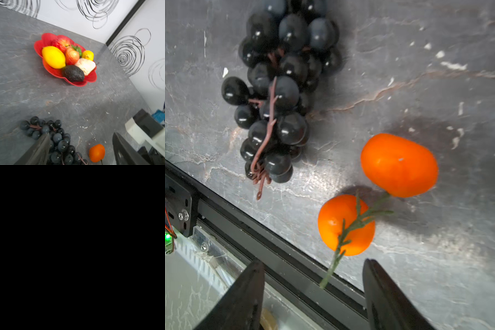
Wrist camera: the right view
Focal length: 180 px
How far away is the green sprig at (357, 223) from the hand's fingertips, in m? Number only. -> 0.042
